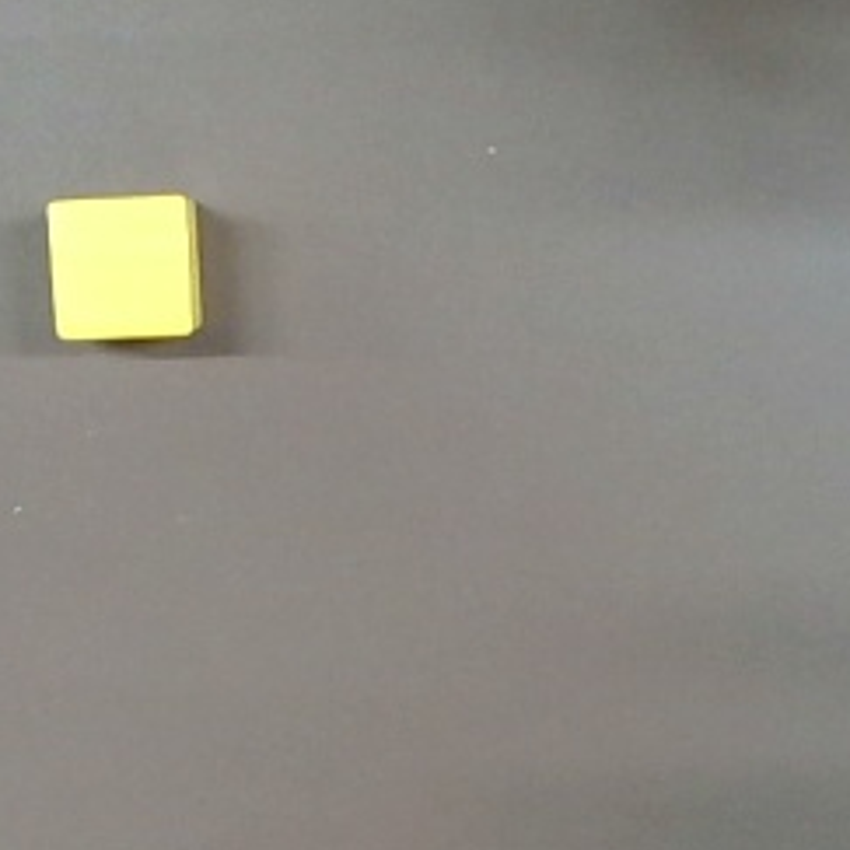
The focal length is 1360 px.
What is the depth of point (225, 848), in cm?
58.4
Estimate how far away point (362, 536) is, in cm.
55.0
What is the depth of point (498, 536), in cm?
54.8
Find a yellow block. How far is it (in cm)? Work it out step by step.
Position in the image: (124, 250)
Edge pixels: (55, 272), (198, 264)
Apparent size = √((198 − 55)² + (272 − 264)²) = 143 px
True size ≈ 5.1 cm
Depth = focal length × true size / apparent size = 1360 × 5.1 / 143 = 48.5 cm
